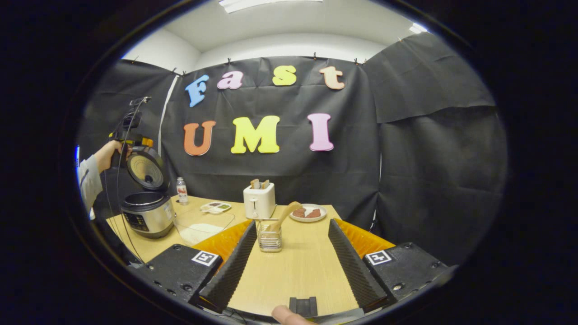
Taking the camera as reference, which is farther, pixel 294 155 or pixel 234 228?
pixel 294 155

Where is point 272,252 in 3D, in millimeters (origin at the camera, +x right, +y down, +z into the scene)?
(-64, 338, 405)

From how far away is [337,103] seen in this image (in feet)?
3.17

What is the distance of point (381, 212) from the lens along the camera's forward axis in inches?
34.97

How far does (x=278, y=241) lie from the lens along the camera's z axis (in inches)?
16.23

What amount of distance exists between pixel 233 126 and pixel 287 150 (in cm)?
47.0

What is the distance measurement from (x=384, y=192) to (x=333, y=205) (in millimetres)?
402

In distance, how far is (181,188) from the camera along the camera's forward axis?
713 mm

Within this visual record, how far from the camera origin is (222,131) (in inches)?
39.15

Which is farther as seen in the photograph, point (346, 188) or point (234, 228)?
point (346, 188)

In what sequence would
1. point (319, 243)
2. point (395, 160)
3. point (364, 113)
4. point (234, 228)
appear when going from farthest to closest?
point (364, 113), point (395, 160), point (319, 243), point (234, 228)

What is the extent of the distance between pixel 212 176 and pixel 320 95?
109.5 cm

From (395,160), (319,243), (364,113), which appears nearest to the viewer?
(319,243)

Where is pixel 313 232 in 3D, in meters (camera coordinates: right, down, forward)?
(0.093, 0.326, 0.547)

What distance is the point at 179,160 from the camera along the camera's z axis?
968 mm

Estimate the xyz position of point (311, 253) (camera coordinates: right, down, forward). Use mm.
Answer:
(68, 338, 399)

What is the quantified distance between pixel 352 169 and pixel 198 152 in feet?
3.92

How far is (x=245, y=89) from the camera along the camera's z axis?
1012mm

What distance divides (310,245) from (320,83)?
1.24m

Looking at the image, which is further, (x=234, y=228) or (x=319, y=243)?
(x=319, y=243)

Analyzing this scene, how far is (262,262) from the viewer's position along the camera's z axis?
1.125 feet

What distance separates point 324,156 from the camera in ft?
3.22

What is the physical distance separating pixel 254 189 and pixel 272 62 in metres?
1.26
